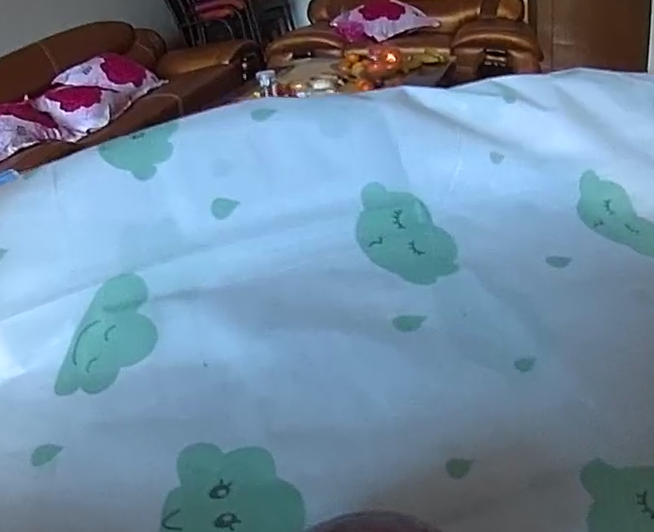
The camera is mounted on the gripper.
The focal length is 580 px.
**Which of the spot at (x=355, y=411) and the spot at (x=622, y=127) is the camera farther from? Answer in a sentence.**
It's the spot at (x=622, y=127).

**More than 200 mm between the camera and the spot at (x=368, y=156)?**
Yes.

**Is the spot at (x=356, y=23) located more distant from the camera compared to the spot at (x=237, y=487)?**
Yes.

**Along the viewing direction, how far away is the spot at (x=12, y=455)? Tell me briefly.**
195 mm, roughly.

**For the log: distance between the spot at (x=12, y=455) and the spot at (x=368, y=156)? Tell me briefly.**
218 mm or so.

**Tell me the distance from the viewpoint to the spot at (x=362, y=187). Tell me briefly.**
About 294 mm from the camera.

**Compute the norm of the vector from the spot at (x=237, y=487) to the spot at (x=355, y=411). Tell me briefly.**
Best guess: 48 mm.

